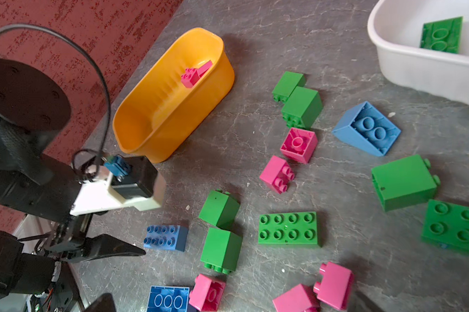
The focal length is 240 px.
Q1. Gripper shoves the pink brick at (298, 305) sideways, camera view: which way does it go, left or right?
(A) left
(B) right
A1. (B) right

Q2. If the arm picks up the pink brick at (298, 305) and sets it down on the small green brick at (452, 221), is its sideways motion in the image rightward?
(A) no
(B) yes
A2. (B) yes

Q3. If this photo were flipped horizontally, would the small green brick at (452, 221) appear on the right or left side of the gripper?
(A) right
(B) left
A3. (B) left

